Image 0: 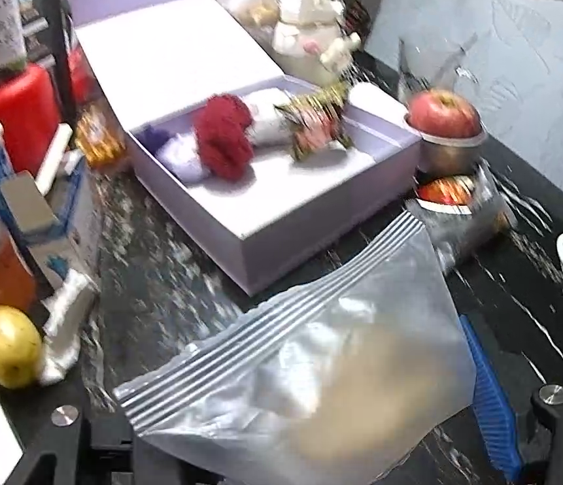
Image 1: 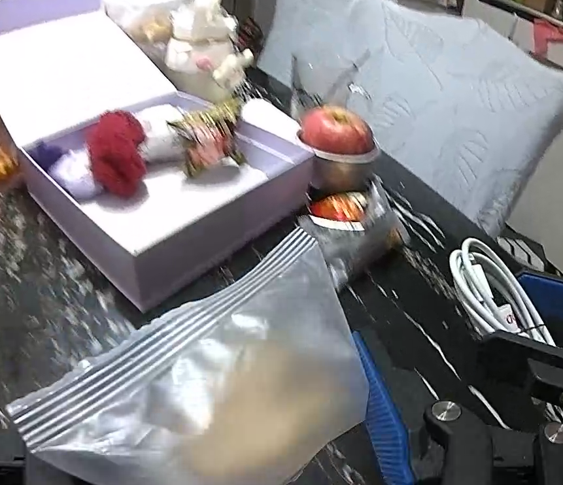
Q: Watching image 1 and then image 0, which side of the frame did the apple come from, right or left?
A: left
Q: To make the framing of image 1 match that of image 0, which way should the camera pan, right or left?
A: left
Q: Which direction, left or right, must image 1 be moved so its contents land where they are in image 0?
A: right
